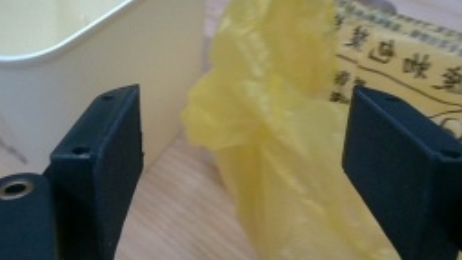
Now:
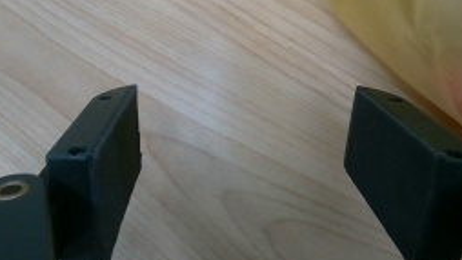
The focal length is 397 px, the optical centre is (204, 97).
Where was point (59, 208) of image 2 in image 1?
on the gripper
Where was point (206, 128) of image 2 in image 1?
out of view
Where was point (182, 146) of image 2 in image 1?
out of view
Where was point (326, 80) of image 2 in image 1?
out of view
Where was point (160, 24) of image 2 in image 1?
[152, 253]
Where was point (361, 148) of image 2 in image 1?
on the gripper
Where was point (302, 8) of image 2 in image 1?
[238, 242]
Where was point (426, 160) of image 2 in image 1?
on the gripper
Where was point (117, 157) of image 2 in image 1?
on the gripper
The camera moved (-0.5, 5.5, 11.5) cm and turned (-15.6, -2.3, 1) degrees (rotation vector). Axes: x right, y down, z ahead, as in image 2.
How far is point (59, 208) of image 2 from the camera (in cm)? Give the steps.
Same point in image 1: it moves with the camera, so can't triangulate
Depth ≈ 6.9 cm
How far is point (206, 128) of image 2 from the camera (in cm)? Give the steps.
Same point in image 1: out of view, so can't triangulate
Depth ≈ 12.9 cm
